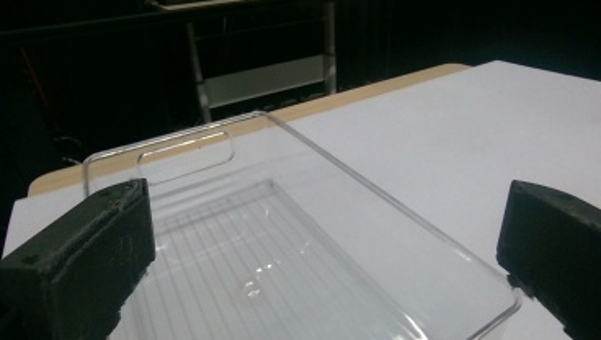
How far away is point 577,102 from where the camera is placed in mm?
506

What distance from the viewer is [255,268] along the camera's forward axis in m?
0.266

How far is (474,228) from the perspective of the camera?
0.293m

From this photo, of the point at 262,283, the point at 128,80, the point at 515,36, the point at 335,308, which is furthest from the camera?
the point at 128,80

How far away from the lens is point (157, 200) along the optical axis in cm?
35.2

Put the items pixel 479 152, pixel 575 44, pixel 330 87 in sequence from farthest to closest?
pixel 330 87, pixel 575 44, pixel 479 152

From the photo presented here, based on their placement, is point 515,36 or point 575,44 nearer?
point 575,44

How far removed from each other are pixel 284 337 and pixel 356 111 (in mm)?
367

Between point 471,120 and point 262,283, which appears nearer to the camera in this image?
point 262,283

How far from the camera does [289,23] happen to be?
1.940 metres

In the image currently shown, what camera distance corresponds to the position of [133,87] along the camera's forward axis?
1.327 m

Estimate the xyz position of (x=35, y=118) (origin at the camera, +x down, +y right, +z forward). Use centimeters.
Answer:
(-17.0, -87.6, 113.5)

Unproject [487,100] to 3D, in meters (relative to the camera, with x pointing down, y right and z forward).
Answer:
(-0.103, 0.278, 0.529)

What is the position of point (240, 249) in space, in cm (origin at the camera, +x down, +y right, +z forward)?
(6.4, -4.8, 28.5)

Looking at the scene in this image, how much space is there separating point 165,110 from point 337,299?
1.335m

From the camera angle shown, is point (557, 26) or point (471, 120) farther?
point (557, 26)

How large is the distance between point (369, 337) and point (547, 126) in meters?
0.385

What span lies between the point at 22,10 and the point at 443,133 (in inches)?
52.16

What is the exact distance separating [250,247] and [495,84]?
514mm

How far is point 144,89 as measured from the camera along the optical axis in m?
1.343

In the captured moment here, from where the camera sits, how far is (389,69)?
5.679 ft

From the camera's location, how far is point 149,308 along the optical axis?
24.0 centimetres

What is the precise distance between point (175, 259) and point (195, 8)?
109.9 cm
